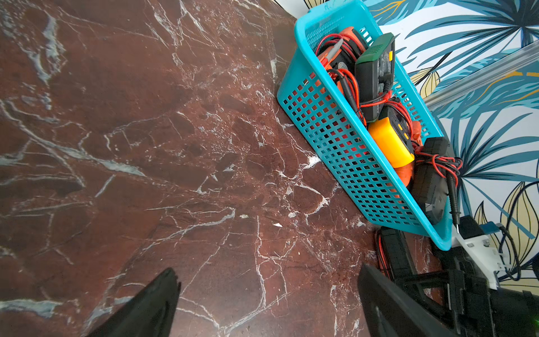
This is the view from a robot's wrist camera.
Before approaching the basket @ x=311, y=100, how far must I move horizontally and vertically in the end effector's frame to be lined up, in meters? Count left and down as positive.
(-0.057, -0.049)
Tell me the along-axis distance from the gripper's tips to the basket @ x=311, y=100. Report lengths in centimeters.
20.1
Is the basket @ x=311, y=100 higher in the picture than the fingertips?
yes
